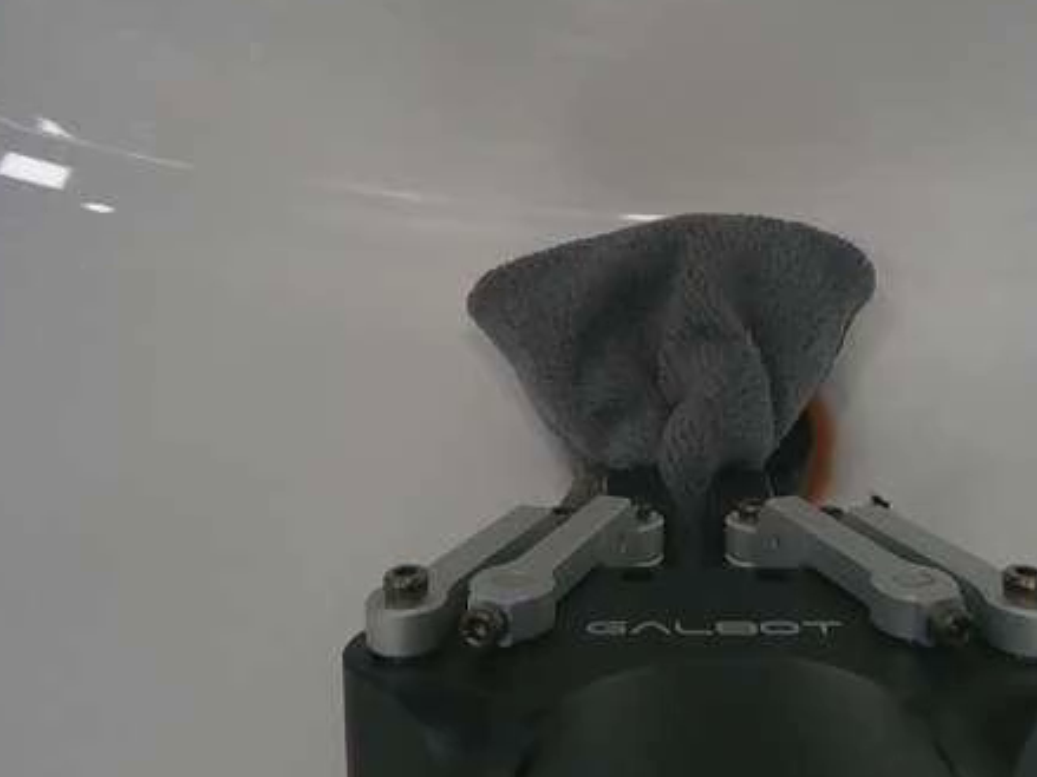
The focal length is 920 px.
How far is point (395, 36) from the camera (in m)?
0.242
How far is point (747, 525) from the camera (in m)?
0.161
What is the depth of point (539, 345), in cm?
20.0
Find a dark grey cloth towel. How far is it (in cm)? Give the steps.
Pixel: (672, 341)
Opposite edges: (628, 229), (778, 441)
Size in the image = √((778 − 628)² + (441 − 229)²) = 260 px
Actual size ≈ 5.5 cm
Depth = focal length × actual size ÷ size in the image = 920 × 5.5 ÷ 260 = 19.5 cm
